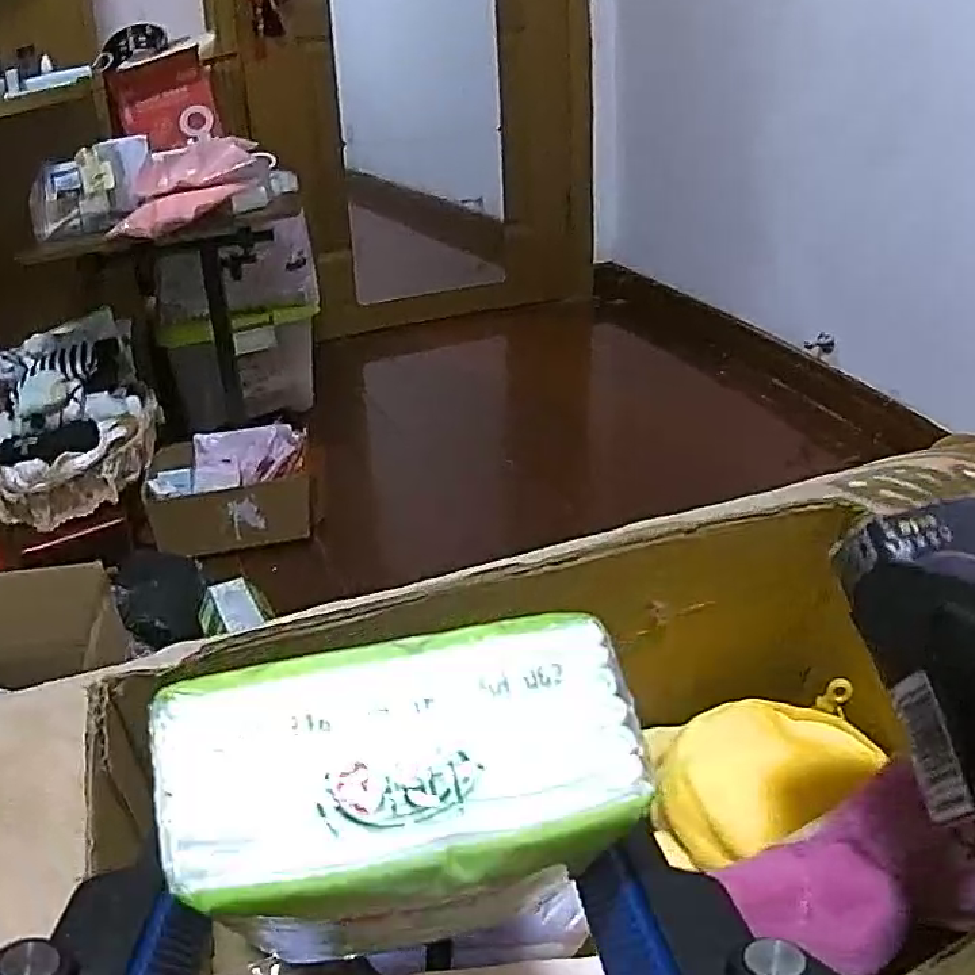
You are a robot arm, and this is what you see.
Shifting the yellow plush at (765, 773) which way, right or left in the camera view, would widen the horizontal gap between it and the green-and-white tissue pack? right
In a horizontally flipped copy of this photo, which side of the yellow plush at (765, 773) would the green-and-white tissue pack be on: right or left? right
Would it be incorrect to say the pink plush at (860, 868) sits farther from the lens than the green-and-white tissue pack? no
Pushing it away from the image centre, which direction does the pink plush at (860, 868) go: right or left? right
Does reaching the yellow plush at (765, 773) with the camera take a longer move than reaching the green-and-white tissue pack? yes
